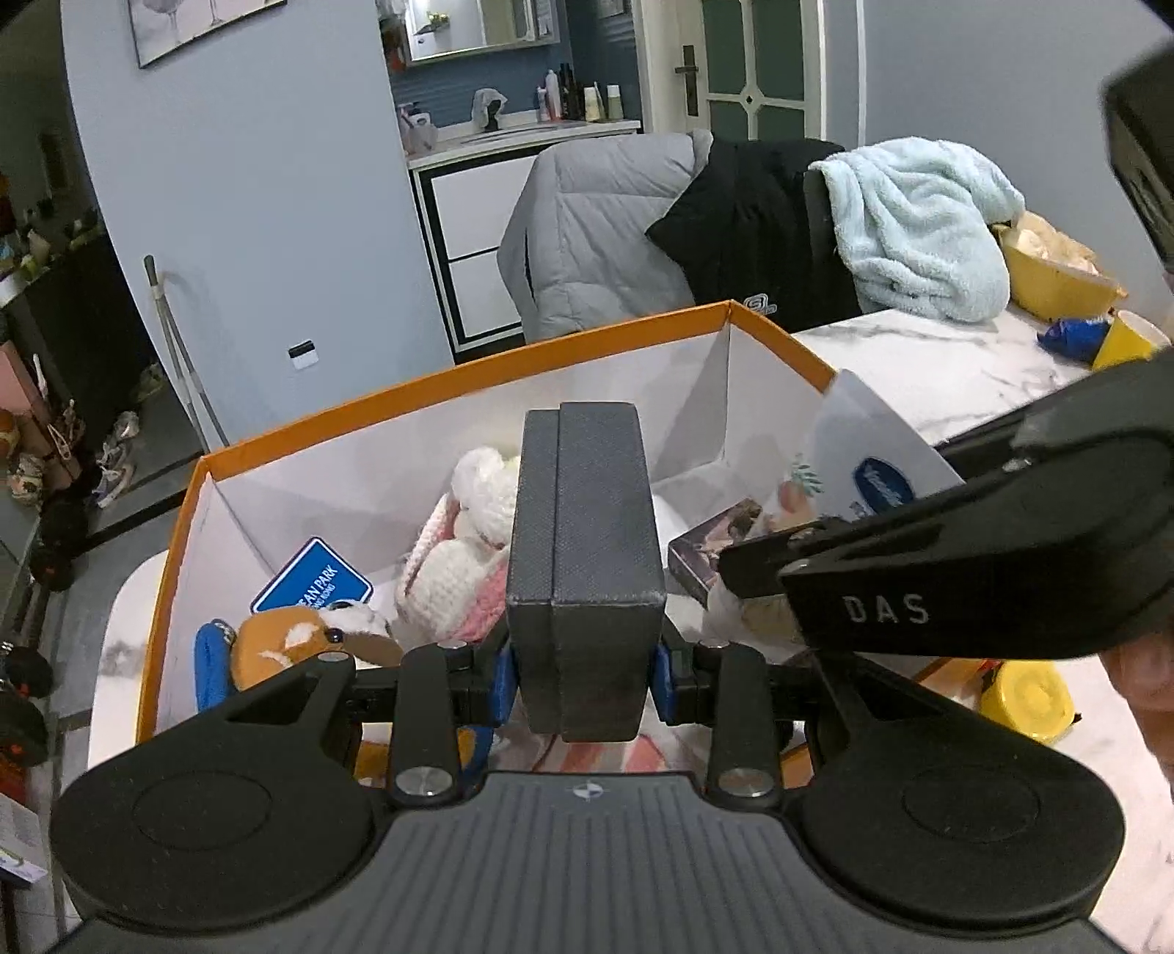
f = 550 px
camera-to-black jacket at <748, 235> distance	67.2 cm
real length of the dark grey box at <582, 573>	9.5 cm
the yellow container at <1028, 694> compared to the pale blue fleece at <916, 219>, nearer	the yellow container
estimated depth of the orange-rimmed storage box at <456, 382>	25.5 cm
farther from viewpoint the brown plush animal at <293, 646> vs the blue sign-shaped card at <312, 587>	the blue sign-shaped card
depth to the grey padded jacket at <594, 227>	73.2 cm
